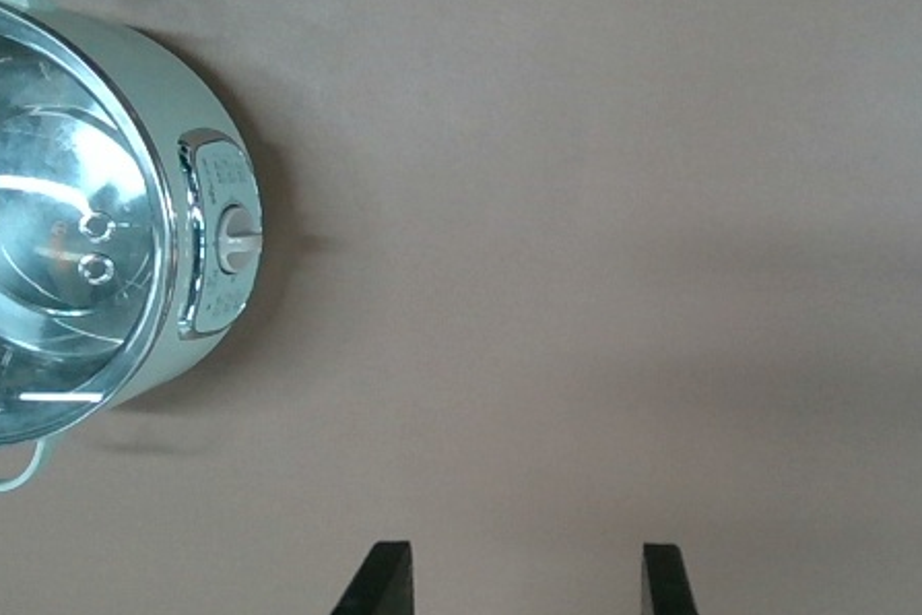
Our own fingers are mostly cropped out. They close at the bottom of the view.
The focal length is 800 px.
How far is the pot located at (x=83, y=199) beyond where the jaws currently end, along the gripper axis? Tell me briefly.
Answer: That'd be 32.6 centimeters.
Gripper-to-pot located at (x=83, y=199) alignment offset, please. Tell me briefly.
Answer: Adjust 28.7 centimeters to the left and 10.1 centimeters up.
